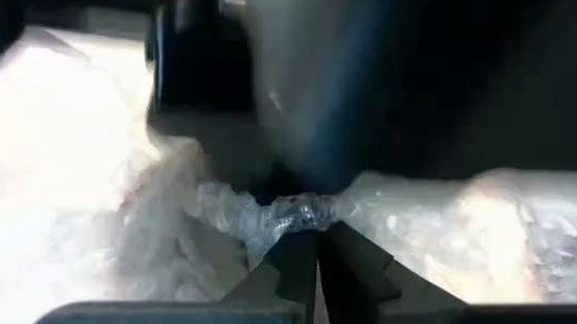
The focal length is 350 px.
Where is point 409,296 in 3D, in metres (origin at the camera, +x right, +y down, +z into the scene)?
(0.020, 0.023, 0.059)

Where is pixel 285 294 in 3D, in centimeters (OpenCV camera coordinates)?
(-0.1, 2.3, 5.9)

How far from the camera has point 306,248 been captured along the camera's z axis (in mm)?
80

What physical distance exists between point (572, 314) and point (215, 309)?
1.40 inches

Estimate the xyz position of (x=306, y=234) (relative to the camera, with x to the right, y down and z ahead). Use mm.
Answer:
(5, 18, 89)

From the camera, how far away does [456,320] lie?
36mm

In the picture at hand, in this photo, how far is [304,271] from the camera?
0.224 feet

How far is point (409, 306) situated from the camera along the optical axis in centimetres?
5.4

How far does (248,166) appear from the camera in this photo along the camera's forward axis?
4.08 inches

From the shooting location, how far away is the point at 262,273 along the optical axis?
0.218 feet

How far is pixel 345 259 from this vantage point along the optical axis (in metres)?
0.075

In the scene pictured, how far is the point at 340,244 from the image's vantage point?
0.082m

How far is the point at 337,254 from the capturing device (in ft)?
0.262
